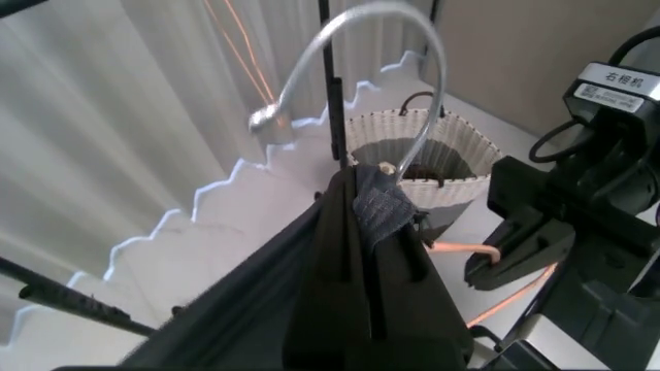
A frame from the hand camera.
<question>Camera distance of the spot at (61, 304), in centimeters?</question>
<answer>About 61.1 centimeters.</answer>
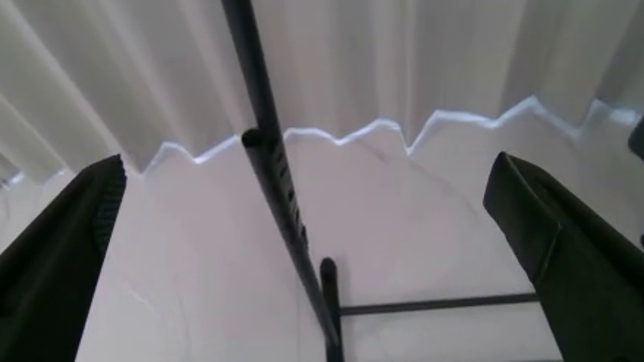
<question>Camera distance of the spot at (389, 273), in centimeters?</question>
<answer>About 113.0 centimeters.</answer>
